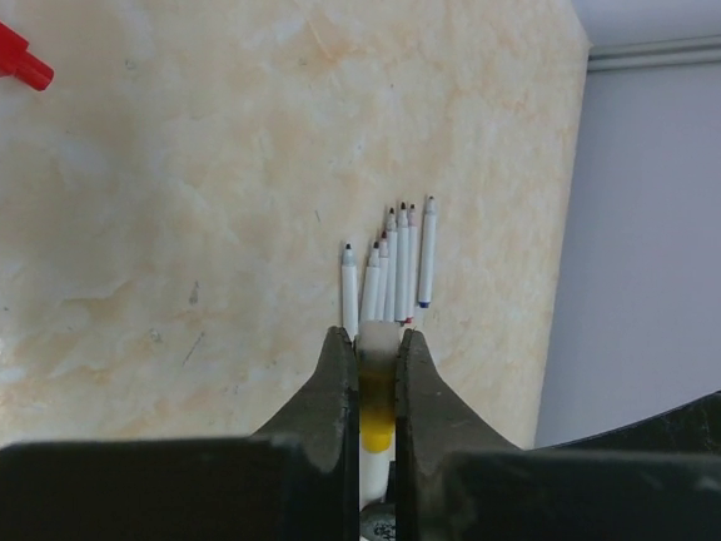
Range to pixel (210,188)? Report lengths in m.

0.248 m

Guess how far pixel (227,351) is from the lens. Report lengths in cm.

26.8 cm

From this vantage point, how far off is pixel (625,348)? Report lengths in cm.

73.2 cm

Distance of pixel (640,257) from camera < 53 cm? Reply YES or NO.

NO

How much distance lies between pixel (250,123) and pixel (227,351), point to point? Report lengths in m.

0.111 m

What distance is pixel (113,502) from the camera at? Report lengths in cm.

3.2 cm

